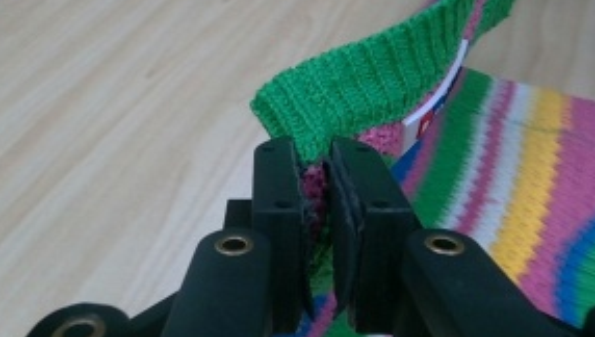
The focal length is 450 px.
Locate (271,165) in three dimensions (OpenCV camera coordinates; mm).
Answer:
(-6, -1, 97)

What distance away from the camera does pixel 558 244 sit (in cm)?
17.7

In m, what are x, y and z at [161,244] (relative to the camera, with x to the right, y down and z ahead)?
(-0.061, 0.034, 0.198)

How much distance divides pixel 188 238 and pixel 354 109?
0.113 meters

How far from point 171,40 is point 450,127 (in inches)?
6.93

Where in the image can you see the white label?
(435, 102)

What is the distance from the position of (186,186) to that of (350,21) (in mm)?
139

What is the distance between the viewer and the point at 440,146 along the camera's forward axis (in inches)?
8.17

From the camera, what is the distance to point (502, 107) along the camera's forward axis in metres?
0.217

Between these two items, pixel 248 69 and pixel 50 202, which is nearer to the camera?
pixel 50 202

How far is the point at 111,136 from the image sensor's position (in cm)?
24.0

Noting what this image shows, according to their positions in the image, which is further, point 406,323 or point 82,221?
point 82,221

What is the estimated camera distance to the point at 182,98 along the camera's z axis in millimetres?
250

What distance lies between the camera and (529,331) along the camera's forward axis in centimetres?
5.8

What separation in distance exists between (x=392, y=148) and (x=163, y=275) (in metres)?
0.116

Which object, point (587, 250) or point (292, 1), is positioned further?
point (292, 1)

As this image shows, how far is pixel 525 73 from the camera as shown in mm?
232

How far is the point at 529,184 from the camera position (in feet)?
0.633
